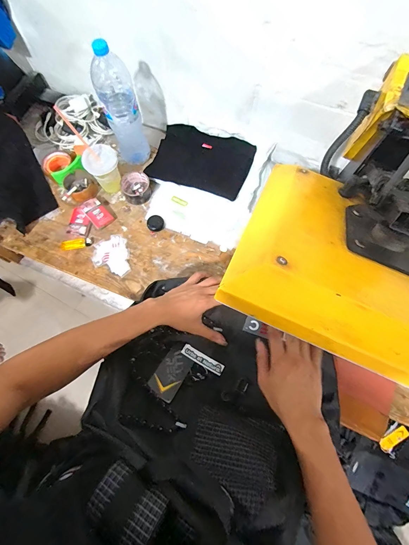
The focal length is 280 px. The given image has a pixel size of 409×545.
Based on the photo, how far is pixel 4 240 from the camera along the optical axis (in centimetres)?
75.7

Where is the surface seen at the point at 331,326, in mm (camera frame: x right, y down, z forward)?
(135, 58, 296)

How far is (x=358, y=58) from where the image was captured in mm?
522

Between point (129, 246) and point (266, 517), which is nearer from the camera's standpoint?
point (266, 517)

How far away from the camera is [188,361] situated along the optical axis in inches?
20.85

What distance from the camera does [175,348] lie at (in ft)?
1.756

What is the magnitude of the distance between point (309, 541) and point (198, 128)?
89.8 cm

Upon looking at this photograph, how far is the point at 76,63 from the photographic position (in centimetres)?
82.5

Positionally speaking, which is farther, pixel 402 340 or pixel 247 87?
pixel 247 87

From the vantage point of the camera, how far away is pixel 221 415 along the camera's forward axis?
47.4cm

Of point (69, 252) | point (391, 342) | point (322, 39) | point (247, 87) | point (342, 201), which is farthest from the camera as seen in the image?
point (69, 252)

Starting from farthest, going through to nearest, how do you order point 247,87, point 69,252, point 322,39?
1. point 69,252
2. point 247,87
3. point 322,39

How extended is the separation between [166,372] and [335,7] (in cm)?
71.0

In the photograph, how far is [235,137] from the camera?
791 millimetres

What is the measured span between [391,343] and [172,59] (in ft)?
2.582

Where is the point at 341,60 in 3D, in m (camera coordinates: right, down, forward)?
(0.264, -0.407, 0.532)

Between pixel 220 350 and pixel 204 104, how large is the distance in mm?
657

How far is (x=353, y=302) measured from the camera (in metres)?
0.302

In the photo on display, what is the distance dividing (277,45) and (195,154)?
0.346 m

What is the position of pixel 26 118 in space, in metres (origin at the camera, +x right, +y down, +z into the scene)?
(-0.540, -0.469, 0.845)

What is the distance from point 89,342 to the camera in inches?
16.68

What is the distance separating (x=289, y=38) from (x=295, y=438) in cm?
71.7

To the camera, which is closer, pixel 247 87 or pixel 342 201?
pixel 342 201
